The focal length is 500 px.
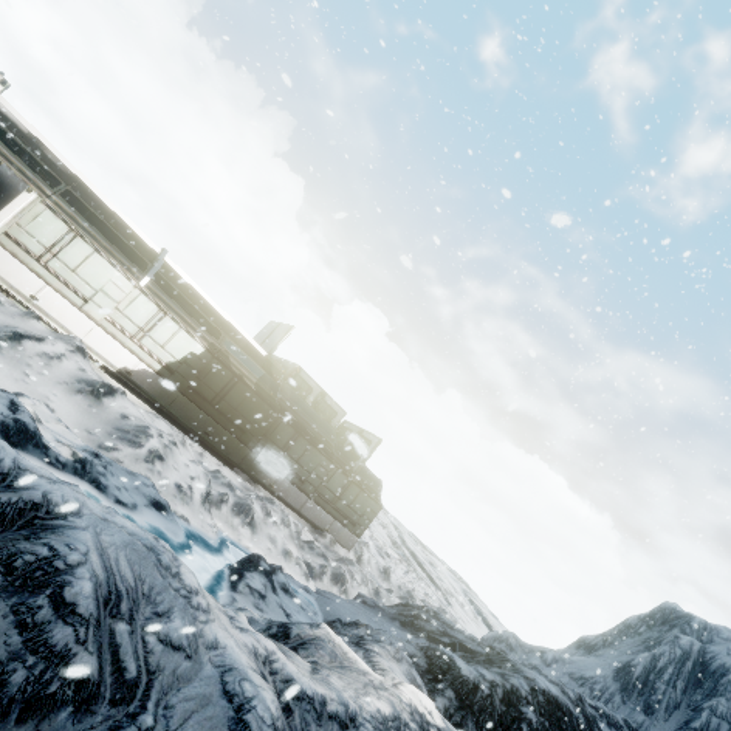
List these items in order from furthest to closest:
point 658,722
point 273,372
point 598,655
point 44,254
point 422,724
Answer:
point 598,655 > point 658,722 > point 273,372 > point 44,254 > point 422,724

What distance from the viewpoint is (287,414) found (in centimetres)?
2059

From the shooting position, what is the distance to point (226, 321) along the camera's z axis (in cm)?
2110

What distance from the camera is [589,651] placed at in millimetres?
32156

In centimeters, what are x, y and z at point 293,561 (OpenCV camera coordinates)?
(-228, 617, 1571)

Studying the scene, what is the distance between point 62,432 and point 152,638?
8.77m

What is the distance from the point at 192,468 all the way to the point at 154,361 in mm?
5274

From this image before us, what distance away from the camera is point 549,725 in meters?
11.1

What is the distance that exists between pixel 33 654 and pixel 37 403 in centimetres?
965

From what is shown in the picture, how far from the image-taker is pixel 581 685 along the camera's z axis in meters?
27.2

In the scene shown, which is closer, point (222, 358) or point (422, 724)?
point (422, 724)

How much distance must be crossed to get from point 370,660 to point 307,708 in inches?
191

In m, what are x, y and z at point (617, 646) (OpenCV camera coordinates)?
(15.51, 17.35, 31.24)

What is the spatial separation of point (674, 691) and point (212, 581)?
2712cm

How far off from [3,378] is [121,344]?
20.5 feet

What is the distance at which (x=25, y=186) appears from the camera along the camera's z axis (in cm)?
1464

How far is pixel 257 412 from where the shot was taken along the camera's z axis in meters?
19.5

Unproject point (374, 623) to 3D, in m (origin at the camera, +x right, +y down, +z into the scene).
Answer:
(0.25, 8.03, 15.63)

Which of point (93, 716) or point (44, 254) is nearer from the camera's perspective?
point (93, 716)

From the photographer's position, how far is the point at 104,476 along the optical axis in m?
9.35

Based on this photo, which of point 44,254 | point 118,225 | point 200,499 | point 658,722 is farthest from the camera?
point 658,722

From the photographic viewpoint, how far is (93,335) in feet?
52.7
